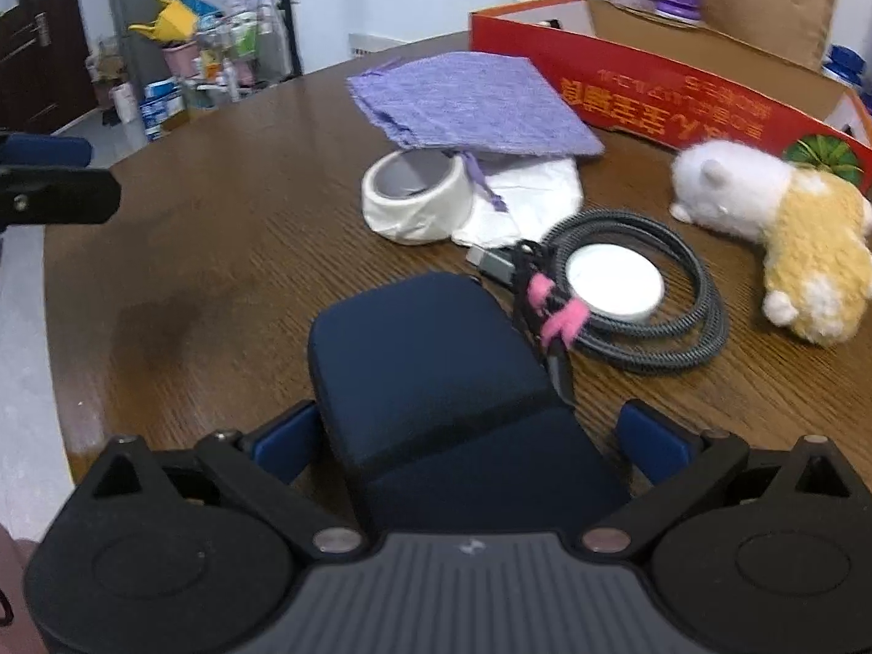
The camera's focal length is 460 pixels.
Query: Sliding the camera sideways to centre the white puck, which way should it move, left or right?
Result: right
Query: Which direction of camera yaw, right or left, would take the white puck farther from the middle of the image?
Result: left
